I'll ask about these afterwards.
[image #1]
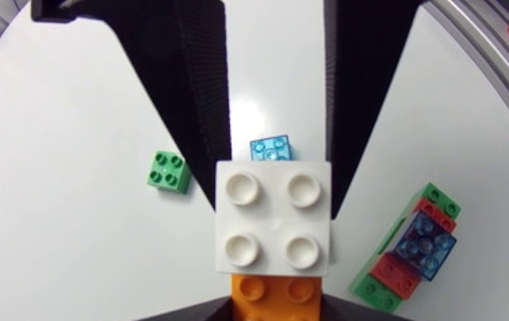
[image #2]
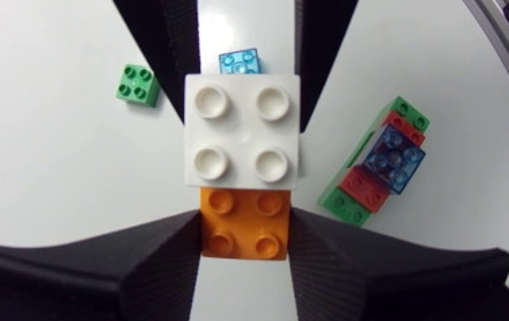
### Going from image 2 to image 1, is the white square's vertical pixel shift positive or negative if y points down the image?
Positive

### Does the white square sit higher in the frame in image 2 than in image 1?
Yes

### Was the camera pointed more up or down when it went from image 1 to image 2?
Down

